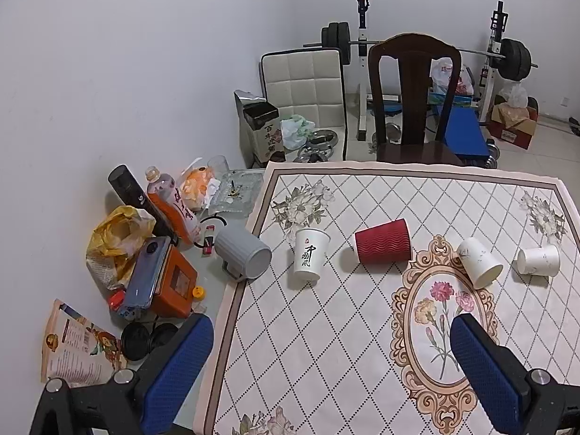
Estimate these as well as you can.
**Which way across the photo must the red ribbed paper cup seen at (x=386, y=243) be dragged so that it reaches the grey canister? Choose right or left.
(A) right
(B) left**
B

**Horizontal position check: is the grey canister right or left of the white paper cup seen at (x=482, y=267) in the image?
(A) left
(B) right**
A

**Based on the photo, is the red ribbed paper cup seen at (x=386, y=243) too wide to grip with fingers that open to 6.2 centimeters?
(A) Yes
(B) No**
A

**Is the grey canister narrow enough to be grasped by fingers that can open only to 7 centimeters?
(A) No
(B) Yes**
A

